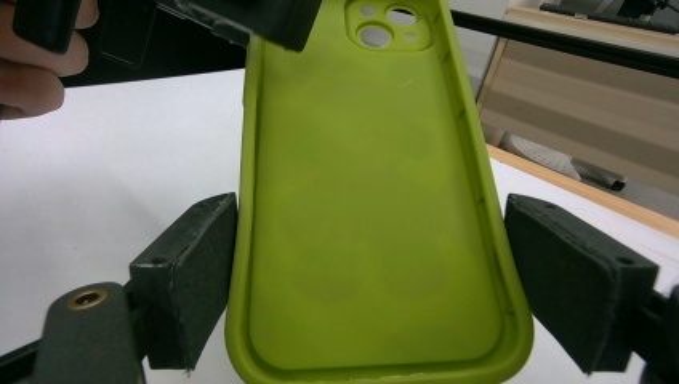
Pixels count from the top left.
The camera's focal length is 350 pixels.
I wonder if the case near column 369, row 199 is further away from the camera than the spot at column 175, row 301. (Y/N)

Y

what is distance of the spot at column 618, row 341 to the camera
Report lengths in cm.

6.4

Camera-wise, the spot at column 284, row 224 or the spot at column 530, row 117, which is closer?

spot at column 284, row 224

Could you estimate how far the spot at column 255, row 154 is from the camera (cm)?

9.9

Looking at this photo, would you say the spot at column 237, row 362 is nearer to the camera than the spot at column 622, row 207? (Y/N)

Y

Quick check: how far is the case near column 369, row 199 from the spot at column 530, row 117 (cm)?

144.7

